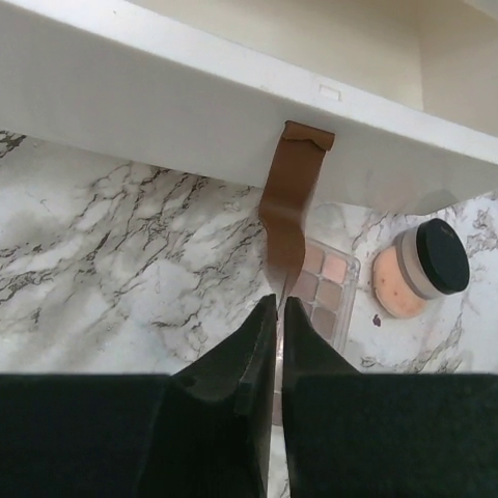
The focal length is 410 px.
> Can you tell me whether the drawer seen at column 214, row 100 or the pink palette seen at column 323, row 285 is closer to the gripper's fingertips?
the drawer
> How do I get the drawer seen at column 214, row 100 to the location of the brown pull strap seen at column 295, row 187? Answer in camera directions: left/right, up/down, forward/back.
right: 2.7 cm, down: 2.6 cm and forward: 1.8 cm
